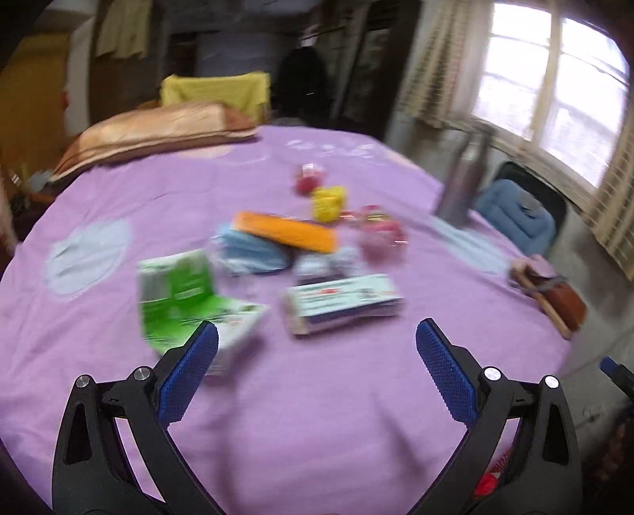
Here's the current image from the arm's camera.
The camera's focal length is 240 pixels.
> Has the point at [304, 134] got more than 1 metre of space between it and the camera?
no
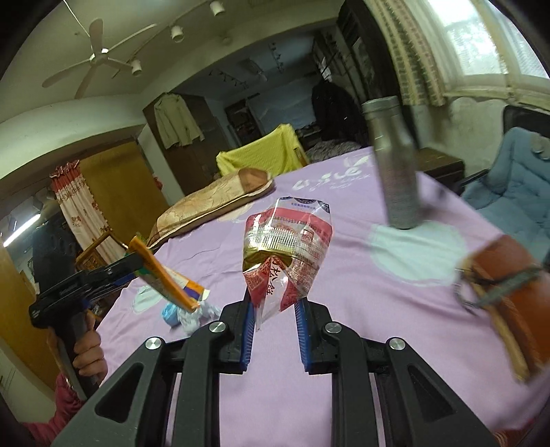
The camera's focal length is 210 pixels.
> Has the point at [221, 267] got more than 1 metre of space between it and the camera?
no
